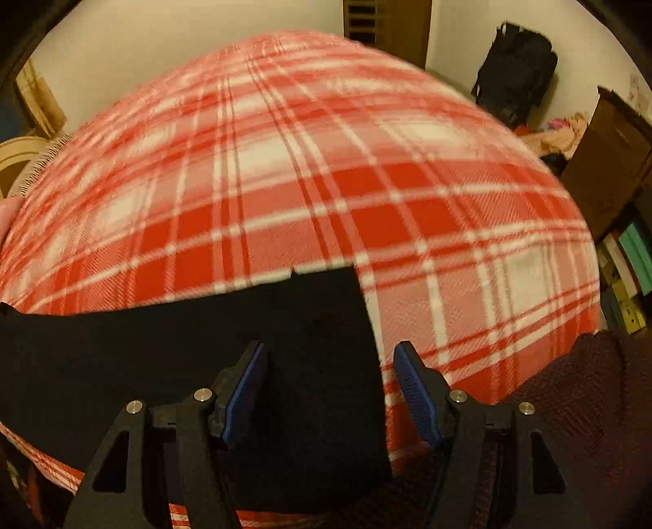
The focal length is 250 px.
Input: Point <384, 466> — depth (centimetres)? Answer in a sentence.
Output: It's 10.1 cm away.
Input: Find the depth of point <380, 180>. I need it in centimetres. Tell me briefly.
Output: Around 18.6 cm.
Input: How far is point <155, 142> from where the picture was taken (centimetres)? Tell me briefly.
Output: Somewhere near 26.9 cm.
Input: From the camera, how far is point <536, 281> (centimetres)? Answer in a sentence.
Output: It's 14.1 cm away.
